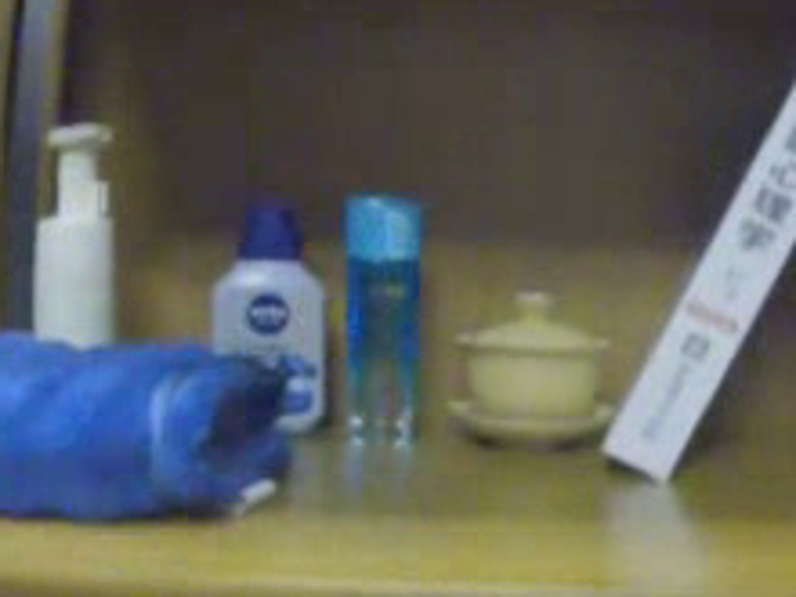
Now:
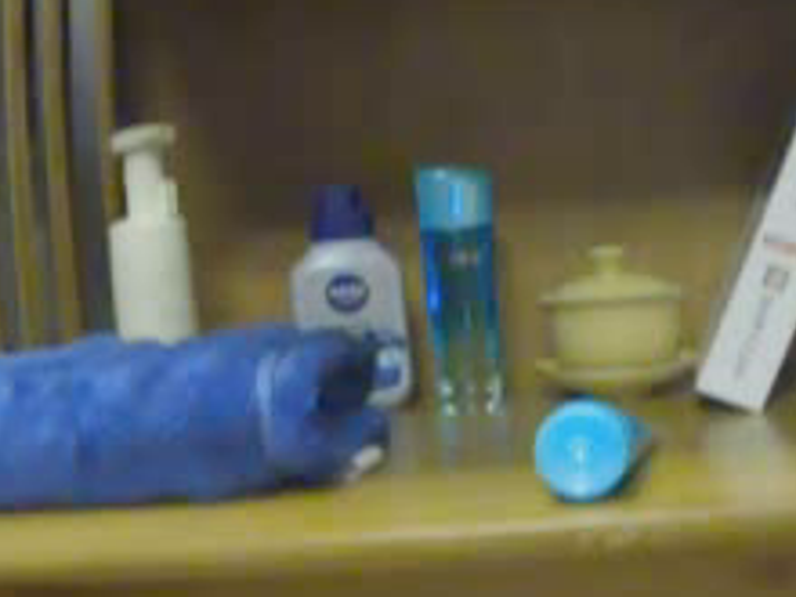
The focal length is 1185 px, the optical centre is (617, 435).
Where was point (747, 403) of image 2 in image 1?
[653, 469]
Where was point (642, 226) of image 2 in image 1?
[572, 274]
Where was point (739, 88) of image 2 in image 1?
[688, 142]
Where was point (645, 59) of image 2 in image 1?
[598, 105]
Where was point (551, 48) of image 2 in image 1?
[504, 85]
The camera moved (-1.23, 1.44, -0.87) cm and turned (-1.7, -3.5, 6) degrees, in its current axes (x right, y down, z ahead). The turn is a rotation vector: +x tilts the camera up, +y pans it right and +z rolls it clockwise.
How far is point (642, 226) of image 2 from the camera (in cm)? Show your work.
Same point in image 1: (572, 274)
Lens distortion: too large to triangulate
Depth by eye ≈ 70.3 cm
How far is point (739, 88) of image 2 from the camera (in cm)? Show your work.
Same point in image 1: (688, 142)
Lens distortion: too large to triangulate
Depth by eye ≈ 69.1 cm
